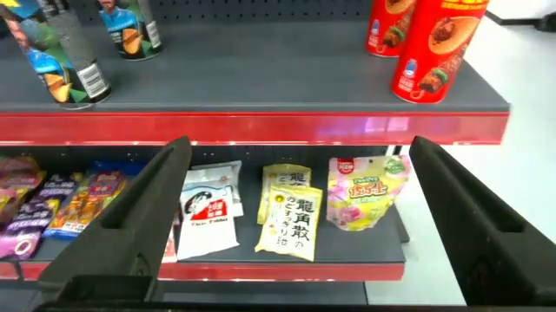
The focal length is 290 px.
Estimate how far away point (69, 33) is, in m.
0.29
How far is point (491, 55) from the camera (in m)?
2.50
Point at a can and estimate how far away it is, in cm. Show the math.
Location: (446, 18)
Edge pixels: (407, 38), (462, 55)
Span in pixels = sqrt((462 - 407)**2 + (55 - 38)**2) = 58 px
True span ~ 6.0 cm
Depth = focal length * true span / span in pixels = 290 * 6.0 / 58 = 30.0 cm
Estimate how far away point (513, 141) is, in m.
1.81
